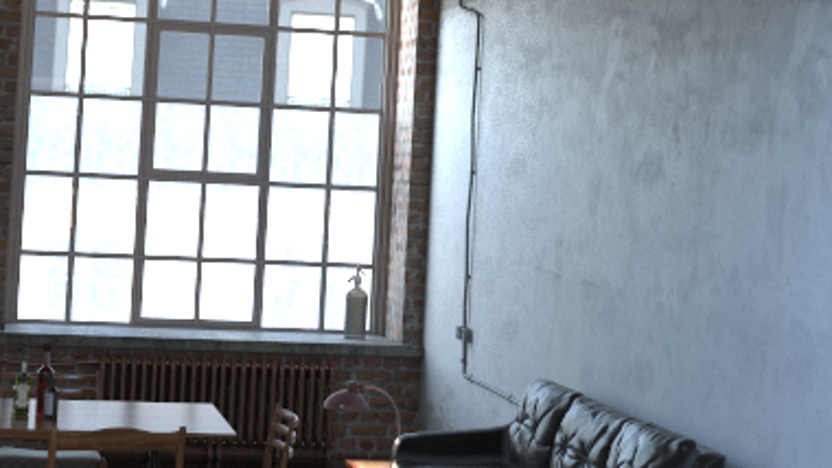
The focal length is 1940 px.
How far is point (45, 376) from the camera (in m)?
8.985
